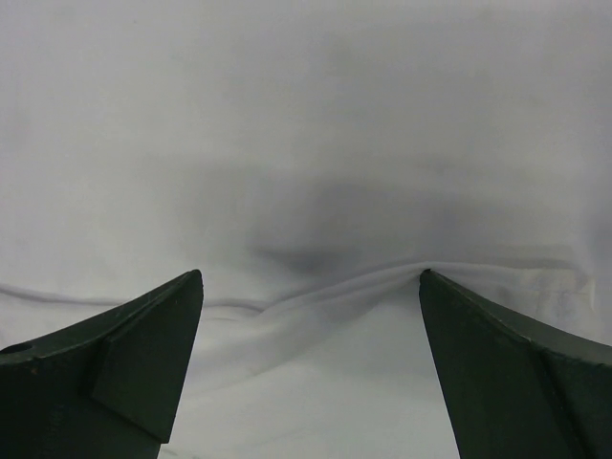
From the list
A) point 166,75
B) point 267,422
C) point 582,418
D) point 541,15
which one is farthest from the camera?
point 267,422

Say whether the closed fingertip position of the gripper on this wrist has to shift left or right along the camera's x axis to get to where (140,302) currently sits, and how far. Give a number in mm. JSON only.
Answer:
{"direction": "left", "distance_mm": 48}

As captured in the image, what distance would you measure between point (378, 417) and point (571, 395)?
0.143 meters

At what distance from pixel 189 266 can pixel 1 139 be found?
113 millimetres

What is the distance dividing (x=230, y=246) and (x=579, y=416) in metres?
0.142

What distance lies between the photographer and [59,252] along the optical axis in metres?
0.202

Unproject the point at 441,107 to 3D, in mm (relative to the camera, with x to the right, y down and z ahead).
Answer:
(45, -45, 133)

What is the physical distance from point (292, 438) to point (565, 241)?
0.554 ft

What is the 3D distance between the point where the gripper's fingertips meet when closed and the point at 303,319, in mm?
37

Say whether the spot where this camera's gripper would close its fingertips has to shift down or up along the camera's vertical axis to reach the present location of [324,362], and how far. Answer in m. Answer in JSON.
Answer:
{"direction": "down", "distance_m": 0.045}

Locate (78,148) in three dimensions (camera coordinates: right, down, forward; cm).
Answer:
(-11.1, -4.1, 17.5)

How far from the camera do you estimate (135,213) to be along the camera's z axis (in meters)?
0.180

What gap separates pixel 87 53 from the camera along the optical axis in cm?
15.7

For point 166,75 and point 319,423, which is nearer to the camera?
point 166,75

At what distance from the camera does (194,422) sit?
22.4 centimetres

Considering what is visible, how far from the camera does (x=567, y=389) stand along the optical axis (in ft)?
0.207

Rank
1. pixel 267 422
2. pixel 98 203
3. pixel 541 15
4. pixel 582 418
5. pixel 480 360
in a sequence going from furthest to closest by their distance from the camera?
pixel 267 422
pixel 98 203
pixel 541 15
pixel 480 360
pixel 582 418

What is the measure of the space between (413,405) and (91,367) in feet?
0.499

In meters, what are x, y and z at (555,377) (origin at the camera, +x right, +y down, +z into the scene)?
(0.043, 0.025, 0.066)

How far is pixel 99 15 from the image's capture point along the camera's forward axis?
15.0 cm

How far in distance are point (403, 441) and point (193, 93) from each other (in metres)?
0.192

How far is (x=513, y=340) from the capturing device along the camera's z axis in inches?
3.16

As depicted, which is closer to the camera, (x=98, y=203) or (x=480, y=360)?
(x=480, y=360)

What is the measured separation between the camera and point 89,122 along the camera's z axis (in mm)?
169

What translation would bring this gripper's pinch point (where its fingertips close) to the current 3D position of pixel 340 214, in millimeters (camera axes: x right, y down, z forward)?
(13, -26, 6)

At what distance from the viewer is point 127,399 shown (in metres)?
0.090

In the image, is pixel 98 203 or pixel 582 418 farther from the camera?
pixel 98 203
